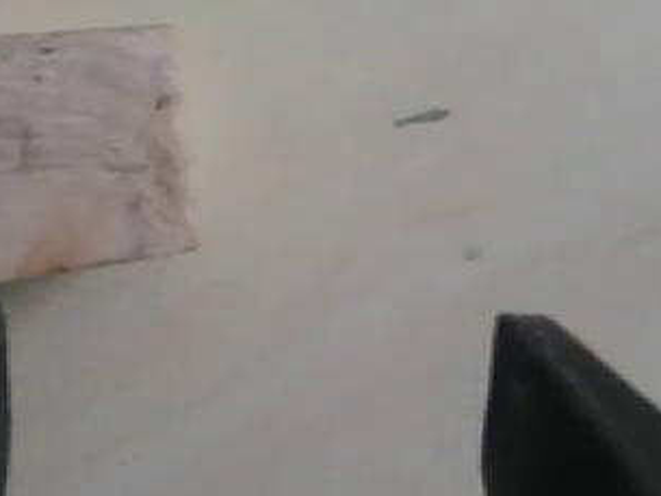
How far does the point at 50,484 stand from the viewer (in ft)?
0.69

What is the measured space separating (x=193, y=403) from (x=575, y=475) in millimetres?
131

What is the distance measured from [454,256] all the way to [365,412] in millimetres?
38

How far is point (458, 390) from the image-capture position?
0.797ft

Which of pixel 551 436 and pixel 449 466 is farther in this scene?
pixel 449 466

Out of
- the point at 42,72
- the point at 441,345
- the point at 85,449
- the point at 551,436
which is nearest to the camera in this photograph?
the point at 551,436

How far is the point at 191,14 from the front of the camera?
20.9 cm

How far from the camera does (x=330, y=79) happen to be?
22.2 centimetres

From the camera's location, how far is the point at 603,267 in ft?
0.83

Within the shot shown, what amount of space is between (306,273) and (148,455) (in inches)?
1.90

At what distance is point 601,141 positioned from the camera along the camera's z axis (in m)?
0.25

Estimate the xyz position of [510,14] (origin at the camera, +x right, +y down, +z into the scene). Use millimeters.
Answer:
(40, -52, 236)

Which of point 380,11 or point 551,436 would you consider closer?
point 551,436

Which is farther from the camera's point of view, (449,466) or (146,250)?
(449,466)

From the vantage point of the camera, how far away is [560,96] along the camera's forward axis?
0.24 m

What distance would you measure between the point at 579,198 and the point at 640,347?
38 millimetres

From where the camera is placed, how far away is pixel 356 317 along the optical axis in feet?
0.76

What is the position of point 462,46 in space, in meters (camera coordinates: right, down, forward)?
(0.029, -0.044, 0.232)

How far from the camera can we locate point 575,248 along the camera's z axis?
250 mm

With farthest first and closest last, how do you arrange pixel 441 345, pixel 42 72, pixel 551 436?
pixel 441 345 > pixel 42 72 > pixel 551 436

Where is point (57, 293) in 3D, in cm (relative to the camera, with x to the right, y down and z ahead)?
(-5.3, 0.9, 20.7)

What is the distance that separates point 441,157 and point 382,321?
38 mm

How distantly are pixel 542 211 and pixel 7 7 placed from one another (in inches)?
4.93
